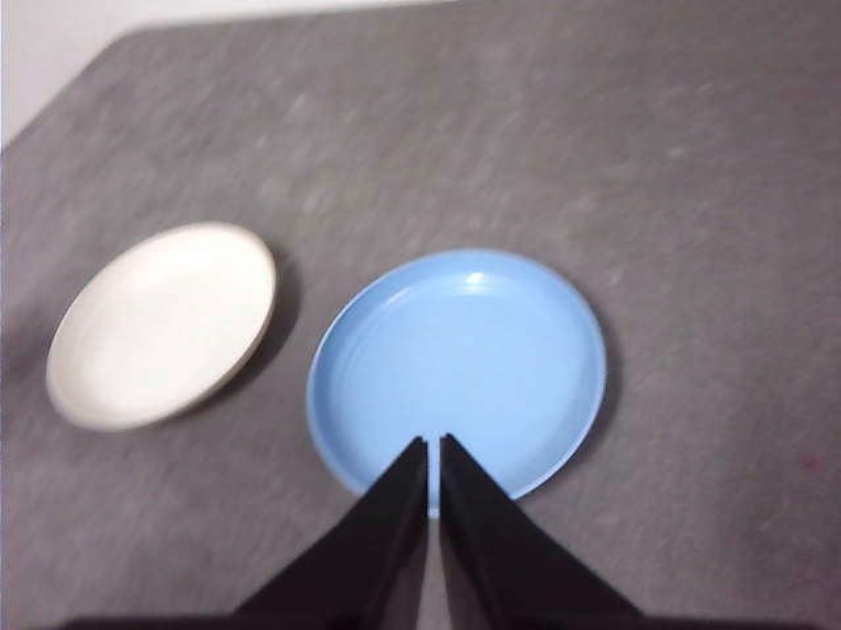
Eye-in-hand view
If the gripper were to line up with the blue plate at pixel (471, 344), would it shift left or right?
Answer:
right
How deep is the blue plate relative to the fingertips, in the gripper's pointing direction?
Answer:
about 11.1 inches
